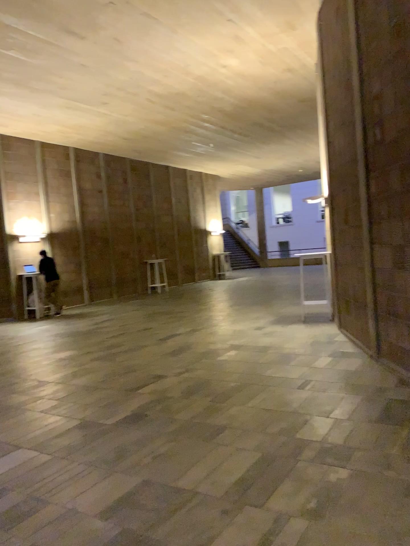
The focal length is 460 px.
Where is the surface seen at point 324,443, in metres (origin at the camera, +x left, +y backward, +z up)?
(-0.84, -3.15, -1.23)

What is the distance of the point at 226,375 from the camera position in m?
4.98

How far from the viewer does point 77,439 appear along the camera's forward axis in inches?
141

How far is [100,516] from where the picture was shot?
252 centimetres

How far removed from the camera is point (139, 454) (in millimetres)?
3244

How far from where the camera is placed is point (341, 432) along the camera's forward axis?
130 inches

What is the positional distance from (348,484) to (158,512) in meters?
1.09

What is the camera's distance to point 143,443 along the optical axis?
3418 millimetres

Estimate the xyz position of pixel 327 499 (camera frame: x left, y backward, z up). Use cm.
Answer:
(-67, -249, -127)

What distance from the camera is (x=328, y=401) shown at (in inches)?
156

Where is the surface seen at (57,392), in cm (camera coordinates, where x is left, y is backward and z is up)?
(155, -481, -133)

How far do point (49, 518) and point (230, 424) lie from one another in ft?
5.07

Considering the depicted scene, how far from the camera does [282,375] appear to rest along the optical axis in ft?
15.8

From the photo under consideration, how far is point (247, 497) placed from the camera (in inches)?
101
